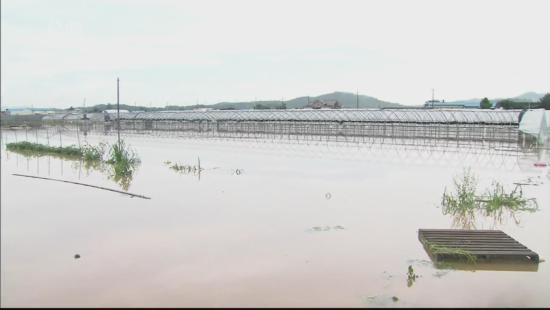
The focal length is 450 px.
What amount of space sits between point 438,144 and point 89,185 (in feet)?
48.5

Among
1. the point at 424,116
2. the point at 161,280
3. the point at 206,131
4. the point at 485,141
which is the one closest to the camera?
the point at 161,280

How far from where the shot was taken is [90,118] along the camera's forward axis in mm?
38781

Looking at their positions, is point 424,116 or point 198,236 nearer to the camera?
point 198,236

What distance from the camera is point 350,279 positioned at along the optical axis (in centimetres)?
483

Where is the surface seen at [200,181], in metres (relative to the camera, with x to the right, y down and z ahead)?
(-1.75, 0.62, 10.47)

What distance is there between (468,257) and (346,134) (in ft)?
59.7

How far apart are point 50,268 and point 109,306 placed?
51.3 inches

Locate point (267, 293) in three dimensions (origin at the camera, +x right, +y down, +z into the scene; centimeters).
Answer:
(-7, 138, 447)

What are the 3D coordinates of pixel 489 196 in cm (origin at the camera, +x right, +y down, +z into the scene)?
(408, 78, 852)

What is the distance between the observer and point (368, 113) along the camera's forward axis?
27188 mm

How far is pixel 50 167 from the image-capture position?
13.0m

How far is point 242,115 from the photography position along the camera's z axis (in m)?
30.9

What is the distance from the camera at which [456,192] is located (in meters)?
9.09

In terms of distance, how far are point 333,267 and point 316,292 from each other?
709 millimetres

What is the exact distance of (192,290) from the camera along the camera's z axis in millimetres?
4512

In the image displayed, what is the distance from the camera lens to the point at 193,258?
17.5ft

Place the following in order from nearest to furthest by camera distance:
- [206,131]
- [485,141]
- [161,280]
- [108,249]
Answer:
[161,280], [108,249], [485,141], [206,131]

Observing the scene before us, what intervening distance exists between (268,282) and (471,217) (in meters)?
4.42

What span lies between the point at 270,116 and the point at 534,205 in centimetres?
2278

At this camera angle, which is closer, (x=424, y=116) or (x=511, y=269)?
(x=511, y=269)

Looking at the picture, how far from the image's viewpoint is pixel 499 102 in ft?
128
